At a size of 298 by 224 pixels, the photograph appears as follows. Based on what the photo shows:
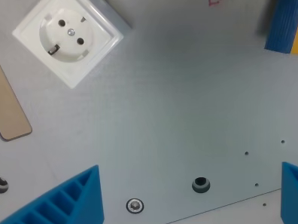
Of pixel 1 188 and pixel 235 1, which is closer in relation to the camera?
pixel 235 1

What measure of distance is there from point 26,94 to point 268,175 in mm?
204

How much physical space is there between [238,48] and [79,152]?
15.1 centimetres

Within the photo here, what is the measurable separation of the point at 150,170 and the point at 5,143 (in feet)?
0.38

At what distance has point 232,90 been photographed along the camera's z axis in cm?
34.9

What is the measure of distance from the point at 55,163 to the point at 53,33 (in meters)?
0.11

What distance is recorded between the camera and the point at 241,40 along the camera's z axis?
13.23 inches

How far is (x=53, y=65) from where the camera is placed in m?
0.32

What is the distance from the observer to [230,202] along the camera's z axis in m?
0.38

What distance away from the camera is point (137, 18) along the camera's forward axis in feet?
1.10

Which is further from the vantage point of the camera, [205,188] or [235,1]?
[205,188]

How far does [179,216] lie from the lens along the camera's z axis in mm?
392

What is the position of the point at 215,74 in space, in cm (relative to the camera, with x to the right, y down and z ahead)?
(5.1, -2.8, 34.6)

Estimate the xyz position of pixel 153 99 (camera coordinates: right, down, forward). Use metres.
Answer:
(0.004, -0.010, 0.356)

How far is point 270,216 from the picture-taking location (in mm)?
387

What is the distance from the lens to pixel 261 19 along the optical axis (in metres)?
0.33
